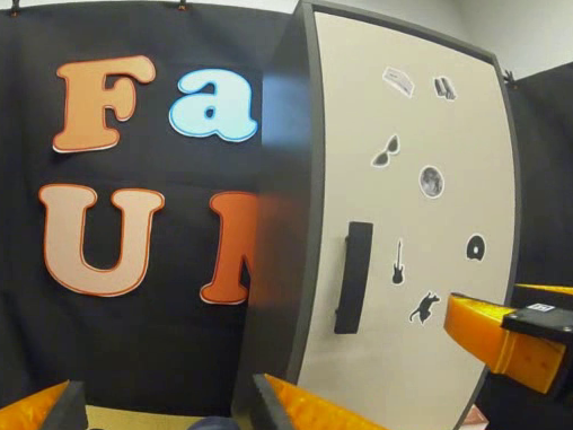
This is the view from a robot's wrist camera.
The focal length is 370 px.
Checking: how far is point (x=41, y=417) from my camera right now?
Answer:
Somewhere near 9 centimeters.
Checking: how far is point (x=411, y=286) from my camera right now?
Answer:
Looks like 46 centimeters.
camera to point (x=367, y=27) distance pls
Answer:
Roughly 47 centimeters.
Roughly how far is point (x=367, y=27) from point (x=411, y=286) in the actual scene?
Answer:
Around 41 centimeters.
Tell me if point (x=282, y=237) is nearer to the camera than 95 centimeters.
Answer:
yes
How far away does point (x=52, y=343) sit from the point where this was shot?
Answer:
I'd estimate 75 centimeters.
